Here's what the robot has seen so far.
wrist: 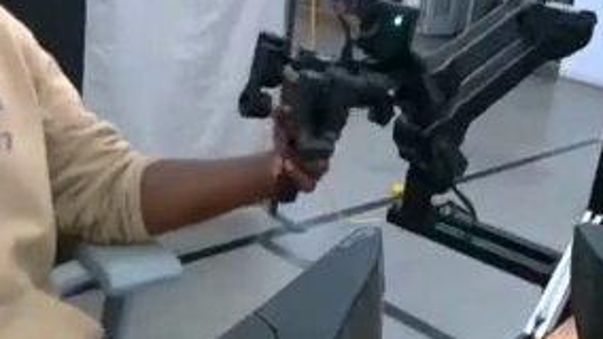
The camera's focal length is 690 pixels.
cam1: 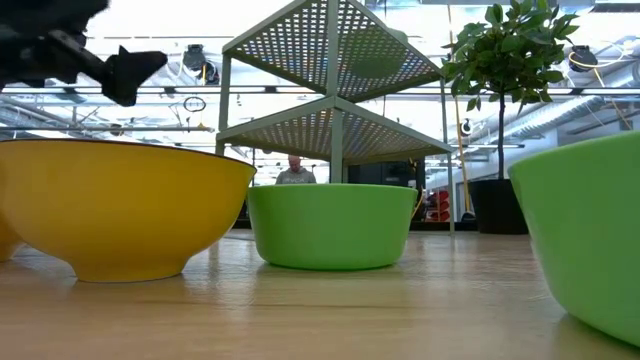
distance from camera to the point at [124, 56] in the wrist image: 8 feet
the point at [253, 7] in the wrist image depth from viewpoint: 9 feet
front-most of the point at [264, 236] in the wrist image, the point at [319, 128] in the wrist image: The point at [319, 128] in the wrist image
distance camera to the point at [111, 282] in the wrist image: 3 feet
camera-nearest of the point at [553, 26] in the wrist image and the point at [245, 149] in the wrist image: The point at [553, 26] in the wrist image
